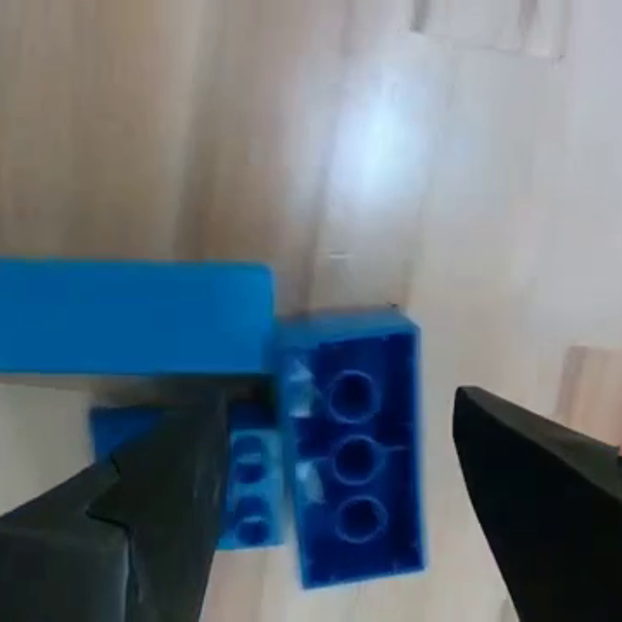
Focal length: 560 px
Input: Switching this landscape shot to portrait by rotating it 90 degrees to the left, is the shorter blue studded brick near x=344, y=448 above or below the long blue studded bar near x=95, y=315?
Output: above
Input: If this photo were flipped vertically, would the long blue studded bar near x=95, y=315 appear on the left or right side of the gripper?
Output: left
